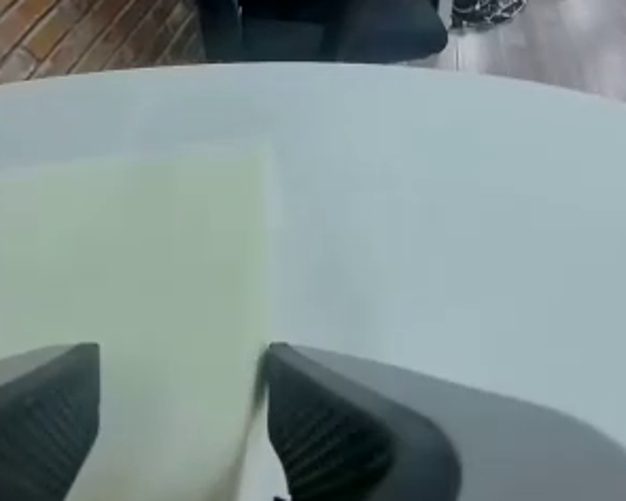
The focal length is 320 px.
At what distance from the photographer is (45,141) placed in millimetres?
233

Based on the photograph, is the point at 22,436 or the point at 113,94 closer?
the point at 22,436

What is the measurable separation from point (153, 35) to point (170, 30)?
76 millimetres

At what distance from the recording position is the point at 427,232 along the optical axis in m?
0.18

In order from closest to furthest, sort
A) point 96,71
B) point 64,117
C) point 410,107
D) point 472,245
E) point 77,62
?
point 472,245 < point 410,107 < point 64,117 < point 77,62 < point 96,71

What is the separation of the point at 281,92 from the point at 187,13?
0.84m

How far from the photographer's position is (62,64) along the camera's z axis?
16.77 inches

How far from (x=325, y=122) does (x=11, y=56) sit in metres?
0.57

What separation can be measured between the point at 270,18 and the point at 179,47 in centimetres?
28.8

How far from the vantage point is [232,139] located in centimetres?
21.0

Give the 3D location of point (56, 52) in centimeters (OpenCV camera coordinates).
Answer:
(-46.4, -38.2, 40.1)

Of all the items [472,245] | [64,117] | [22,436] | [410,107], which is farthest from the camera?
[64,117]

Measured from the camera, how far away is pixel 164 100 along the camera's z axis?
0.23 metres

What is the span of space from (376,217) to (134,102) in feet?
0.74

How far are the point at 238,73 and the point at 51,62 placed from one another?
0.50 meters

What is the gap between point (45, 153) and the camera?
0.23 m

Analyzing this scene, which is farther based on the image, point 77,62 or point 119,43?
point 119,43

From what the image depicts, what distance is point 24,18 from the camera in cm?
31.1

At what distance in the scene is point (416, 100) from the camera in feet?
0.68

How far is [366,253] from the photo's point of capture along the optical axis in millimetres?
179

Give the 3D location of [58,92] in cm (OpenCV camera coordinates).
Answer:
(-27.9, -18.0, 25.7)

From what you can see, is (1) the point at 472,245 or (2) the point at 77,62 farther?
(2) the point at 77,62

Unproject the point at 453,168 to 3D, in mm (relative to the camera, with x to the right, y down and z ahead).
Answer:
(82, -43, 190)
